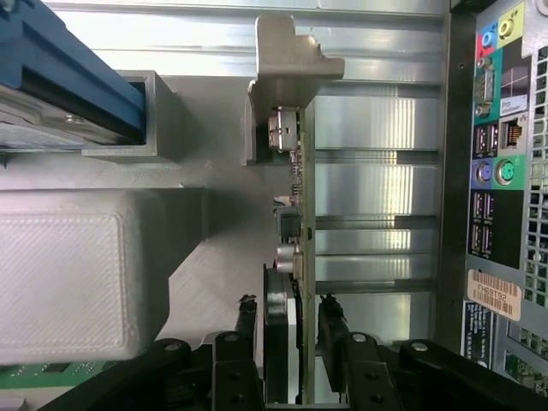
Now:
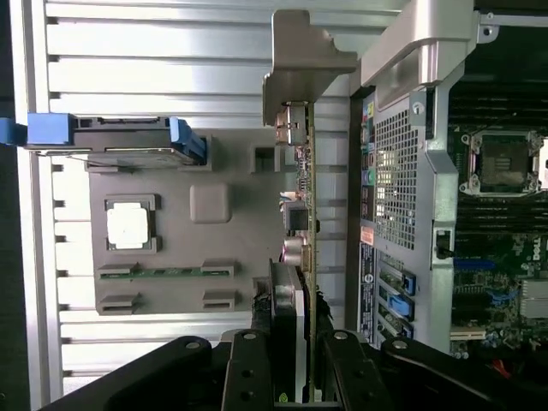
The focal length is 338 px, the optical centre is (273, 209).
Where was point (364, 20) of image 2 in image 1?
out of view
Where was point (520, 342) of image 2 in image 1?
out of view
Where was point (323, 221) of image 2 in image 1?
[384, 255]
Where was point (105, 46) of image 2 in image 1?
out of view
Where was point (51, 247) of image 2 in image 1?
out of view
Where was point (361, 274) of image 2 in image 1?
hidden
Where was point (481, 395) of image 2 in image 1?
on the gripper
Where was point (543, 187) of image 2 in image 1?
out of view
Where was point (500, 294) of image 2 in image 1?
out of view
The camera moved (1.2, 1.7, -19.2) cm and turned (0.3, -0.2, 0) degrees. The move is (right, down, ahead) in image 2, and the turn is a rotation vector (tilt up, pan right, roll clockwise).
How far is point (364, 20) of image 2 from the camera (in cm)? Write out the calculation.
Same point in image 1: out of view, so can't triangulate
Depth: about 38.2 cm
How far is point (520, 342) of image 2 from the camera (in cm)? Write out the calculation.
Same point in image 1: out of view, so can't triangulate
Depth: about 40.3 cm
